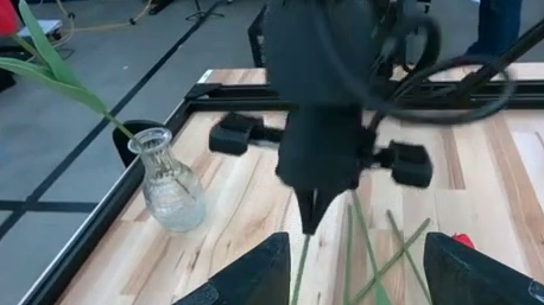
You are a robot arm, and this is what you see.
Prompt: After a vertical cut through the gripper's center, which piece, left or right, should I keep to hold on to the broad green leaf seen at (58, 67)?
[A] right
[B] left
Response: B

Prompt: I want a half-size crop that includes the broad green leaf. Which half do I discard, right or left?
[A] right
[B] left
Response: A

